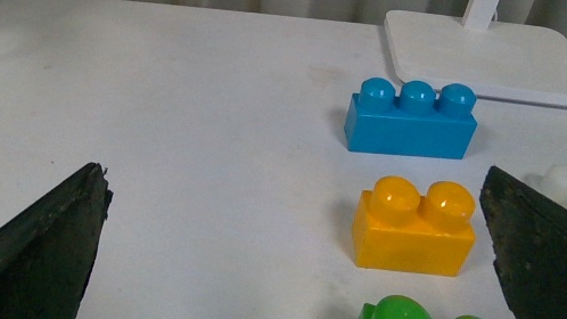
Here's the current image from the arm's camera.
> Is the yellow block @ <408, 231> more or less of a hazard to an arm working on the right side of the view than to one on the left? Answer in JSON.
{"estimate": "more"}
> Where, left or right, would the yellow block @ <408, 231> be in a top-bottom flipped copy of the picture? Answer in JSON.
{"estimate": "right"}
> If a tool sits on the right side of the blue brick @ <415, 123> in the camera's view and pushes it sideways, will the blue brick @ <415, 123> move away from the gripper? Answer in JSON.
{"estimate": "no"}
> If y counts upward from the bottom of the image, does min(y of the blue brick @ <415, 123>, y of the yellow block @ <408, 231>) equal the y of the blue brick @ <415, 123>? Answer in JSON.
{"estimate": "no"}
